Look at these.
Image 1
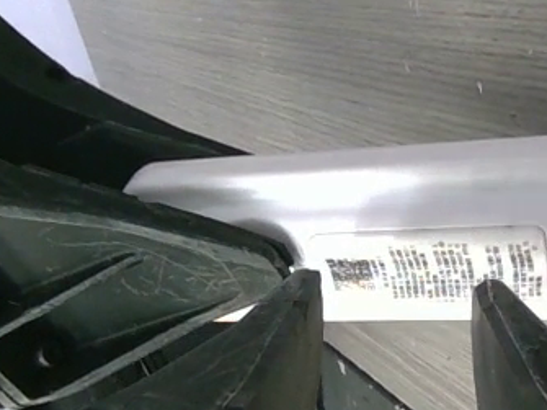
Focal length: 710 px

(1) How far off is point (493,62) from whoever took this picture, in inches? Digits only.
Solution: 7.3
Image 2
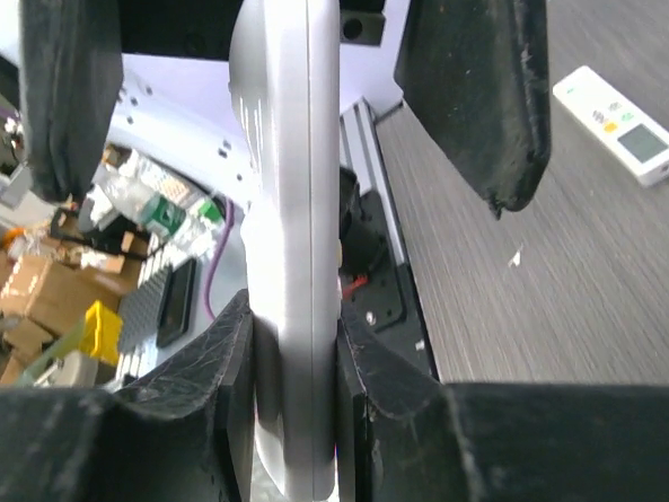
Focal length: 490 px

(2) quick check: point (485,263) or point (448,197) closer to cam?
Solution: point (485,263)
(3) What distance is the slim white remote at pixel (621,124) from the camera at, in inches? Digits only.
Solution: 16.5
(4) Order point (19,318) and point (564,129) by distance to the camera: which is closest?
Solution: point (564,129)
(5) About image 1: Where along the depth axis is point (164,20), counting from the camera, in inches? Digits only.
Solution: 16.6
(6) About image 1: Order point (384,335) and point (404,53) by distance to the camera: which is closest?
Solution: point (404,53)
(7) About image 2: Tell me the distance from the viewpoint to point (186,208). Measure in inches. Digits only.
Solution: 34.0
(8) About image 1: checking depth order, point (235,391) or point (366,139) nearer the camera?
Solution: point (235,391)
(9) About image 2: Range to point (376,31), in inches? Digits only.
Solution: 5.9
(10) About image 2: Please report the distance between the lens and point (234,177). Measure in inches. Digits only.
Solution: 17.5
